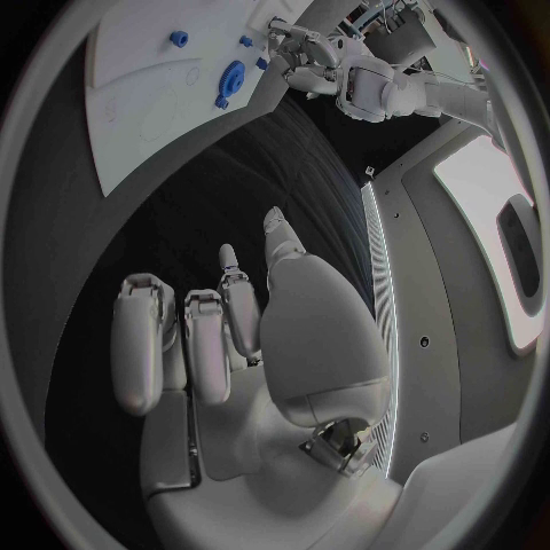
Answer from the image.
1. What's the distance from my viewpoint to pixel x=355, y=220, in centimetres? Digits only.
177
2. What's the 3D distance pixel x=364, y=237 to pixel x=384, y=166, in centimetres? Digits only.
185
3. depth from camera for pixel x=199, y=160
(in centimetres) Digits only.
58
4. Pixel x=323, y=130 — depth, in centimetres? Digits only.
229
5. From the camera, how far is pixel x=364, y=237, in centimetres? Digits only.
185
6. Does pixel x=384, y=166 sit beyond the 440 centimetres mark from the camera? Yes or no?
No
